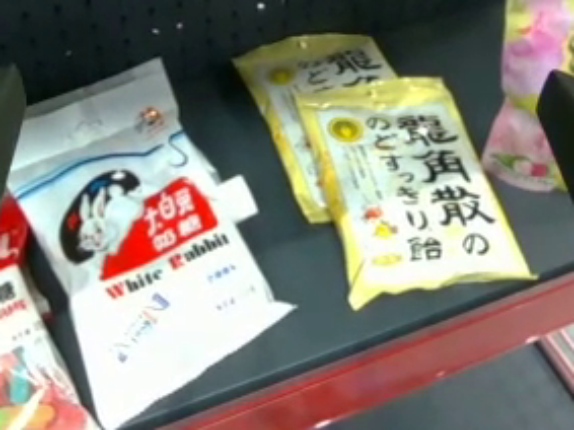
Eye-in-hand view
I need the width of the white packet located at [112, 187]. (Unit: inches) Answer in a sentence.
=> The span of the white packet located at [112, 187] from edge to edge is 4.8 inches.
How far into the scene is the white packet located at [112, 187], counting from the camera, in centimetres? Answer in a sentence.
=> In this image, the depth of the white packet located at [112, 187] is roughly 46.1 centimetres.
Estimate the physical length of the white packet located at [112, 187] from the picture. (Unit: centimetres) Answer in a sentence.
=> The actual length of the white packet located at [112, 187] is close to 21.5 centimetres.
